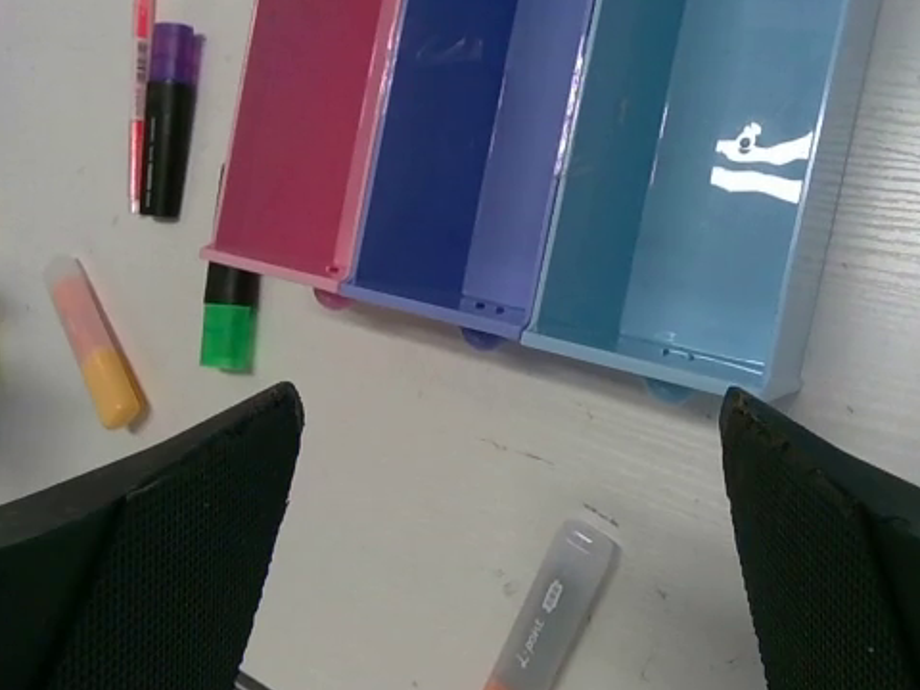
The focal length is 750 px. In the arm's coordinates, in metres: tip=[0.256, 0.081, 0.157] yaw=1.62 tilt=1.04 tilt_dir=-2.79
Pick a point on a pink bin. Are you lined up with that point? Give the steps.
Pink bin: pixel (321, 77)
Going straight down, the gripper lands at: (669, 395)
Offset right in the image ≈ -0.158 m
Offset up in the image ≈ 0.137 m
Image right, in the arm's axes = (cos(yaw), sin(yaw)) = (cos(1.62), sin(1.62)) = (-0.049, 0.999)
Image up, in the arm's axes = (-sin(yaw), cos(yaw)) = (-0.999, -0.049)
Move = offset right × image right + offset up × image up = -0.158 × (-0.049, 0.999) + 0.137 × (-0.999, -0.049) = (-0.129, -0.165) m
New position = tip + move = (0.256, 0.081) + (-0.129, -0.165) = (0.127, -0.084) m
Distance to move = √((-0.129)² + (-0.165)²) = 0.209 m
Lined up (within 0.02 m)? 0.209 ≥ 0.02, so no
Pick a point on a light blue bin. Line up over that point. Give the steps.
Light blue bin: pixel (733, 96)
Going straight down, the gripper lands at: (669, 395)
Offset right in the image ≈ 0.014 m
Offset up in the image ≈ 0.109 m
Image right, in the arm's axes = (cos(yaw), sin(yaw)) = (cos(1.62), sin(1.62)) = (-0.049, 0.999)
Image up, in the arm's axes = (-sin(yaw), cos(yaw)) = (-0.999, -0.049)
Move = offset right × image right + offset up × image up = 0.014 × (-0.049, 0.999) + 0.109 × (-0.999, -0.049) = (-0.110, 0.009) m
New position = tip + move = (0.256, 0.081) + (-0.110, 0.009) = (0.146, 0.090) m
Distance to move = √((-0.110)² + 0.009²) = 0.110 m
Lined up already (within 0.02 m)? 0.110 ≥ 0.02, so no
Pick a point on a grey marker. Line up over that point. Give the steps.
Grey marker: pixel (541, 652)
Going straight down, the gripper lands at: (669, 395)
Offset right in the image ≈ -0.064 m
Offset up in the image ≈ -0.103 m
Image right, in the arm's axes = (cos(yaw), sin(yaw)) = (cos(1.62), sin(1.62)) = (-0.049, 0.999)
Image up, in the arm's axes = (-sin(yaw), cos(yaw)) = (-0.999, -0.049)
Move = offset right × image right + offset up × image up = -0.064 × (-0.049, 0.999) + (-0.103) × (-0.999, -0.049) = (0.106, -0.059) m
New position = tip + move = (0.256, 0.081) + (0.106, -0.059) = (0.362, 0.022) m
Distance to move = √(0.106² + (-0.059)²) = 0.121 m
Lined up already (within 0.02 m)? 0.121 ≥ 0.02, so no
